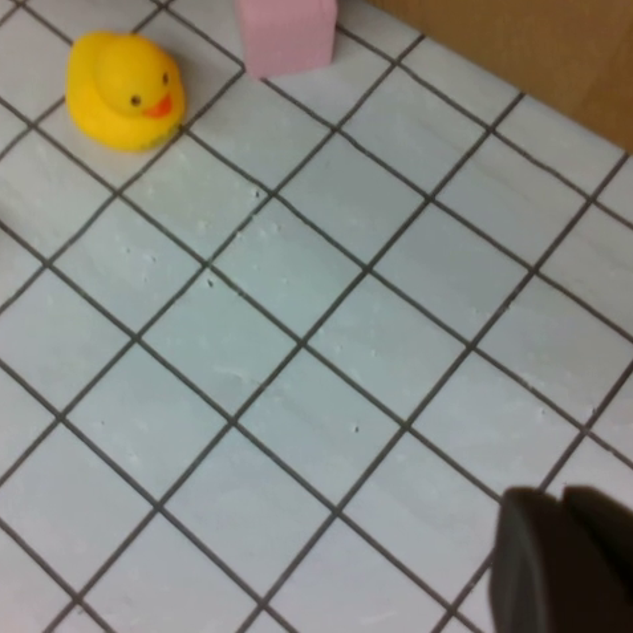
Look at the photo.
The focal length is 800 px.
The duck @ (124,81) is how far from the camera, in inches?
The duck @ (124,81) sits about 11.6 in away.

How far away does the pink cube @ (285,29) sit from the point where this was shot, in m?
That's 0.311 m.

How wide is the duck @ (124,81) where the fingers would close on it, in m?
My estimate is 0.047 m.

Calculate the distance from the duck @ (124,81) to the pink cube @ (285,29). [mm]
Around 67 mm, point to point.

